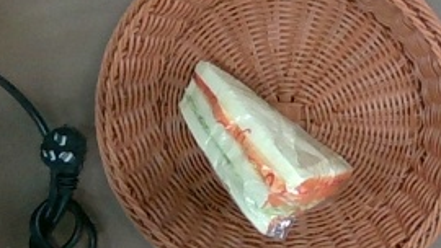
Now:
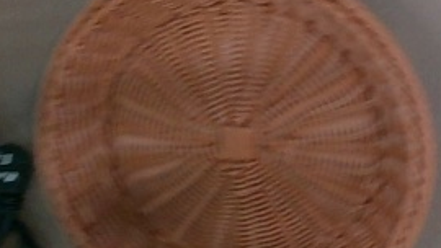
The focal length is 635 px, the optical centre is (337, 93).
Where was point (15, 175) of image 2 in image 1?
[70, 156]
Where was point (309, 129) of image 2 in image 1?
[353, 103]
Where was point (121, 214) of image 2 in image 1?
[174, 189]
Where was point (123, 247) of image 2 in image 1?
[178, 220]
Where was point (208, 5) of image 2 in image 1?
out of view
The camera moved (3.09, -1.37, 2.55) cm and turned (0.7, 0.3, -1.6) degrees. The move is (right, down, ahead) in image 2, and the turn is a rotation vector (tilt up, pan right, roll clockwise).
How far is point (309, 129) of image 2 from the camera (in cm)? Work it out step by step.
Match in image 1: (353, 103)
Lens distortion: small
Without the rotation = (353, 103) rotated by (-0.7, -0.3, 1.6) degrees = (349, 111)
Parallax in x = 349 - 309 = 40 px
Pixels from centre = 349 - 337 = 12 px
Depth = (focal length × move right - pixels from centre × move ahead) / parallax = (635 × 3.09 - 12 × 2.55) / 40 = (1962.15 - 30.6) / 40 = 1931.55 / 40 = 48.3 cm
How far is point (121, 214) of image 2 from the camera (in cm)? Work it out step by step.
Match in image 1: (174, 189)
Lens distortion: small
Without the rotation = (174, 189) rotated by (-0.7, -0.3, 1.6) degrees = (167, 192)
Parallax in x = 167 - 121 = 46 px
Pixels from centre = 167 - 337 = -170 px
Depth = (focal length × move right - pixels from centre × move ahead) / parallax = (635 × 3.09 - (-170) × 2.55) / 46 = (1962.15 - (-433.5)) / 46 = 2395.65 / 46 = 52.1 cm
